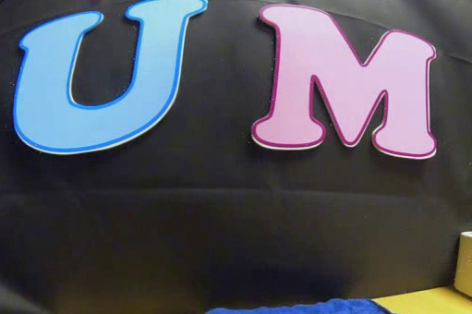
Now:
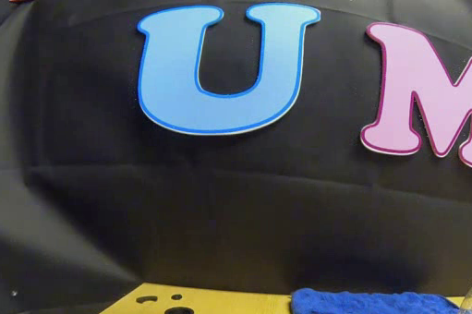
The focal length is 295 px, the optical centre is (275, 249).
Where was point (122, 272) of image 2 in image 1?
[33, 307]
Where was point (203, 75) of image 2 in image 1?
[76, 86]
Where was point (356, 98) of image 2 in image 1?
[248, 91]
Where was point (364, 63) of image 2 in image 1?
[256, 51]
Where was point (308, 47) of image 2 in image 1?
[190, 40]
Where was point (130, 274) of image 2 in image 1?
[41, 308]
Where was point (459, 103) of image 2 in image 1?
[369, 85]
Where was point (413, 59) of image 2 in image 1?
[313, 41]
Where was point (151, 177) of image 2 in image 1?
[36, 205]
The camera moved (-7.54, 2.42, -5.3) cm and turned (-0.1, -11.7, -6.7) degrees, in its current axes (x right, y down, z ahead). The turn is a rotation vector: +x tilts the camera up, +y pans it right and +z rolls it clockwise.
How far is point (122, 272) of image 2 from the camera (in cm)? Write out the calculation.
Same point in image 1: (33, 307)
Lens distortion: too large to triangulate
Depth by eye ~ 61.0 cm
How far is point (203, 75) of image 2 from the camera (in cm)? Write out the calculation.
Same point in image 1: (76, 86)
Lens distortion: too large to triangulate
Depth by eye ~ 41.1 cm
